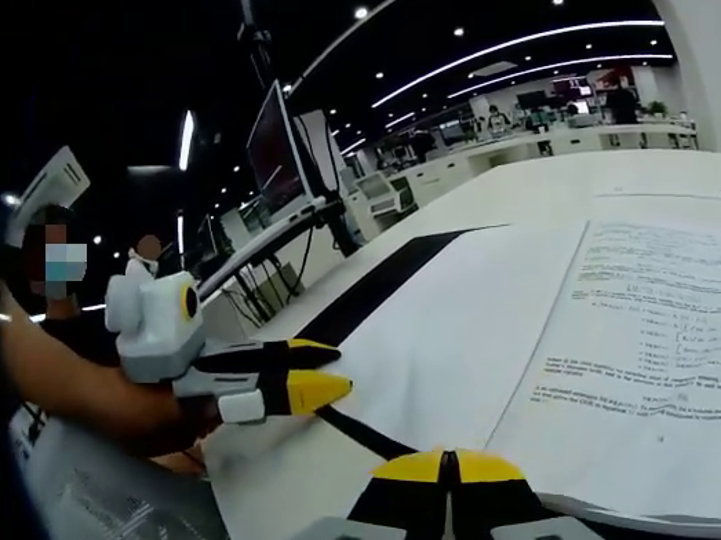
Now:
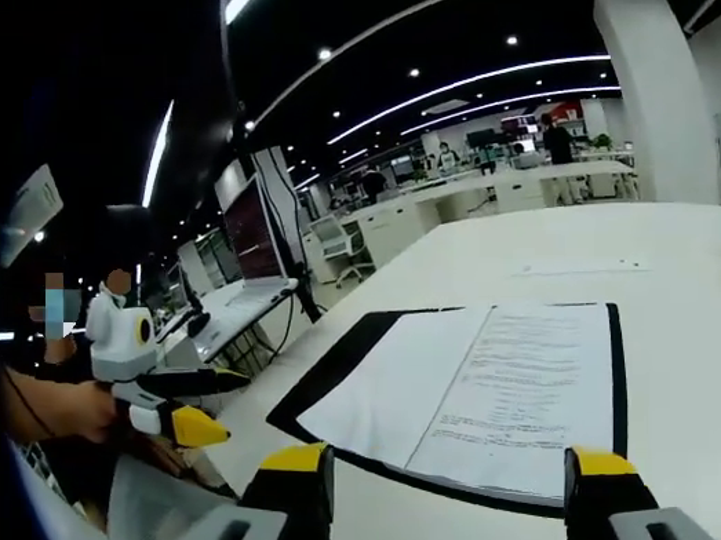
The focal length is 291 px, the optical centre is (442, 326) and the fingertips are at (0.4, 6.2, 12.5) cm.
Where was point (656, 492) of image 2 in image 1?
out of view
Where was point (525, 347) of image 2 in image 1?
[660, 260]
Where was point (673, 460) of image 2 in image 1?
out of view
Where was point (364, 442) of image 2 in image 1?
[392, 408]
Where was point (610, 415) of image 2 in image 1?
out of view
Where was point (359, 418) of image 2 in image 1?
[388, 364]
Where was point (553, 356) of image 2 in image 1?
[703, 273]
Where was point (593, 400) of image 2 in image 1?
out of view
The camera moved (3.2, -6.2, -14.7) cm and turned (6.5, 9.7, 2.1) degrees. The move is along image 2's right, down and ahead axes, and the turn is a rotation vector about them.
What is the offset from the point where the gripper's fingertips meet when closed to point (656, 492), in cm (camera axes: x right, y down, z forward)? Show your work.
In image 1: out of view, so can't triangulate
Depth by eye ≈ 15.9 cm
Right of the camera ≈ 17.4 cm
Down from the camera ≈ 13.5 cm
Offset = (right, down, depth) − fingertips = (17.4, 13.5, 15.9) − (0.4, 6.2, 12.5) = (17.0, 7.3, 3.4) cm
Would closing now pinch that exact spot? no
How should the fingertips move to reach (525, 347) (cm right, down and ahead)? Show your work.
In image 1: (660, 260)
Lens distortion: too large to triangulate
Depth by eye ≈ 35.5 cm
Right of the camera ≈ 10.4 cm
Down from the camera ≈ 2.6 cm
Offset = (right, down, depth) − fingertips = (10.4, 2.6, 35.5) − (0.4, 6.2, 12.5) = (10.0, -3.6, 23.0) cm
Would closing now pinch that exact spot? no
